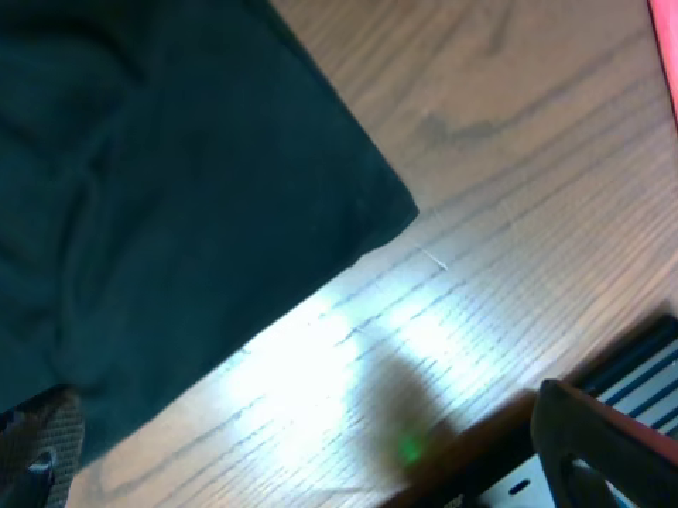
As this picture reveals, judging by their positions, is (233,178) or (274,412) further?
(274,412)

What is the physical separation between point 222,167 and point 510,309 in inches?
7.70

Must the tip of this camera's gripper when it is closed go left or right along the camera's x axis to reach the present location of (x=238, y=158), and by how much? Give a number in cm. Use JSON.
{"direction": "left", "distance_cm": 4.6}

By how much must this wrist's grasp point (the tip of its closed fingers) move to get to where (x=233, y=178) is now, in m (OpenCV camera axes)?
(-0.049, -0.075, 0.147)

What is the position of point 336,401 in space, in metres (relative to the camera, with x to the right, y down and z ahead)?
(-0.002, 0.095, 0.296)

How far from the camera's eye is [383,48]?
0.236m

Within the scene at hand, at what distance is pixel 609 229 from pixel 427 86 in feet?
0.477

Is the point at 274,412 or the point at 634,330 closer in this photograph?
the point at 274,412

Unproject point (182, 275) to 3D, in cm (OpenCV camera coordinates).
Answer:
(-8.8, 1.2, 25.3)

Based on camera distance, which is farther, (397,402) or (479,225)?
(397,402)

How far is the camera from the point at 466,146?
0.259 metres

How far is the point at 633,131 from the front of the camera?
27.3 centimetres

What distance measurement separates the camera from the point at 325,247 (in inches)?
10.33

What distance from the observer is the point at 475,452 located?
0.326 m

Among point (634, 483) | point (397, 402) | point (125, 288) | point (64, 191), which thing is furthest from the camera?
point (397, 402)

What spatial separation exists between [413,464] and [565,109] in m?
0.245

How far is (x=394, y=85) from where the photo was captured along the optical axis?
0.795 ft

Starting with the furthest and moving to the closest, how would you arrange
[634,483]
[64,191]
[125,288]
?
[125,288]
[64,191]
[634,483]

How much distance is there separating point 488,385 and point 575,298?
0.259ft

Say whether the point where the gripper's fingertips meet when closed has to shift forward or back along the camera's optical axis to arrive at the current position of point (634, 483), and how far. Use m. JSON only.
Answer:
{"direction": "back", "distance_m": 0.025}

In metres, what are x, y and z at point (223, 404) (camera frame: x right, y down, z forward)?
(-0.073, 0.094, 0.283)

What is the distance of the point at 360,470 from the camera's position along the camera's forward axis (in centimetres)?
31.6

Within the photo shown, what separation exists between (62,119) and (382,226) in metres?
0.177

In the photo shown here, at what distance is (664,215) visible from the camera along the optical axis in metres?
0.293

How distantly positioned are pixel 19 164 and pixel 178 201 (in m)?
0.082

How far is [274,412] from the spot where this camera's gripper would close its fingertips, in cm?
21.0

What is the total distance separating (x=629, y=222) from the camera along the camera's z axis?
29.0cm
